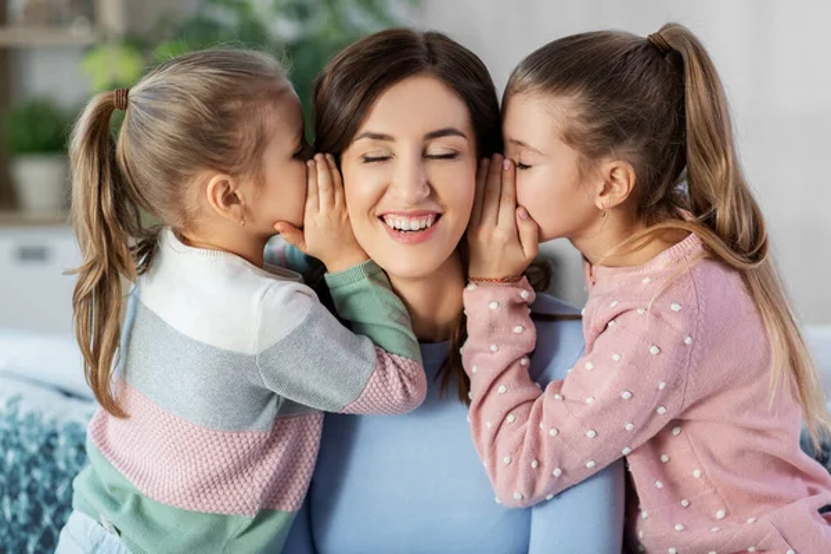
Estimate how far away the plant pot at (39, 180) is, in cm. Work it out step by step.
Edge pixels: (39, 153), (39, 215)
Physical span ≈ 22.7 cm
Span in the image = 215 - 153 = 62 px
Focal length ≈ 1160 px
Distance from the camera = focal length · physical span / span in the image = 1160 · 22.7 / 62 = 424.7 cm
